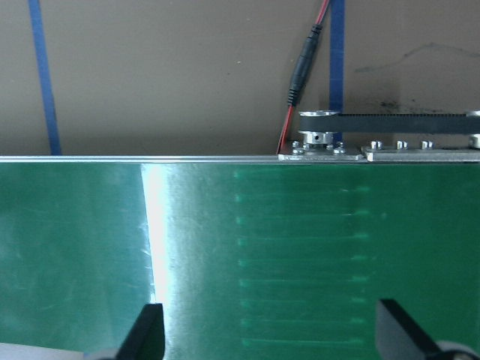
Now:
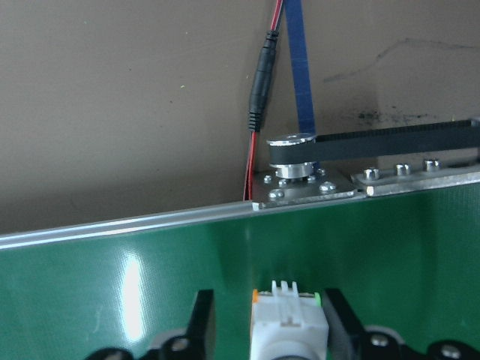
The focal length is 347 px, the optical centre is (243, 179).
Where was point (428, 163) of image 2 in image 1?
[424, 142]
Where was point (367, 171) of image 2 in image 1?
[373, 142]
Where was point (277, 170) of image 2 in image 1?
[304, 136]
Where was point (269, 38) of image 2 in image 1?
[314, 30]
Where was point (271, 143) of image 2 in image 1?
[301, 113]
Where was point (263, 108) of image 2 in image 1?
[301, 87]
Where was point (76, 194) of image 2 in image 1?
[144, 138]
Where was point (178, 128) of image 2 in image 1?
[230, 96]
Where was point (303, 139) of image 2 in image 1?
[327, 113]
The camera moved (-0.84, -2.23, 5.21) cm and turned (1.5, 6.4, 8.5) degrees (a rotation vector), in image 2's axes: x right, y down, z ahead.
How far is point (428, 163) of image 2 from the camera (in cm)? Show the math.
Same point in image 1: (424, 142)
Lens distortion: small
With the camera's turn undone = (424, 142) rotated by (-1.5, -6.4, -8.5) degrees = (371, 131)
Shift in x = 371 - 428 = -57 px
Pixels from centre = 371 - 243 = 128 px
Depth = (focal length · move right - pixels from centre · move ahead) / shift = (347 · (-0.84) - 128 · 5.21) / (-57) = (-291.48 - 666.88) / (-57) = -958.36 / (-57) = 16.8 cm
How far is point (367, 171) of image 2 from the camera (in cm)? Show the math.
Same point in image 1: (373, 142)
Lens distortion: small
With the camera's turn undone = (373, 142) rotated by (-1.5, -6.4, -8.5) degrees = (324, 137)
Shift in x = 324 - 367 = -43 px
Pixels from centre = 324 - 243 = 81 px
Depth = (focal length · move right - pixels from centre · move ahead) / shift = (347 · (-0.84) - 81 · 5.21) / (-43) = (-291.48 - 422.01) / (-43) = -713.49 / (-43) = 16.6 cm
